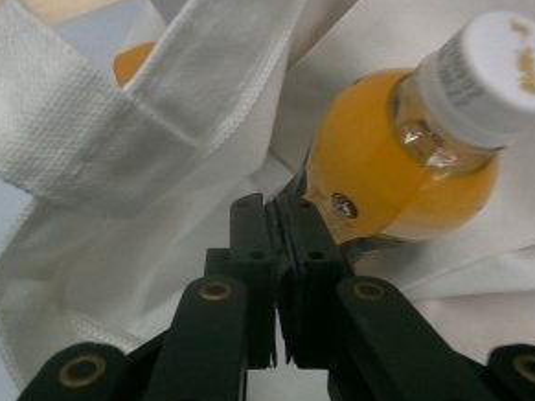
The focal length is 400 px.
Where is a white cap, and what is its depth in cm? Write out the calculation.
Position in the image: (499, 78)
Opposite edges: (460, 32), (534, 124)
Size in pixels = √((534 - 460)² + (124 - 32)²) = 118 px
True size ≈ 2.8 cm
Depth = focal length · true size / size in pixels = 400 · 2.8 / 118 = 9.5 cm
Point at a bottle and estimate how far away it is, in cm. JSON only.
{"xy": [420, 126], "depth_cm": 10.9}
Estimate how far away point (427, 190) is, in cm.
11.6
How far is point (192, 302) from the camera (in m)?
0.07
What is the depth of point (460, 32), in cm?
9.7
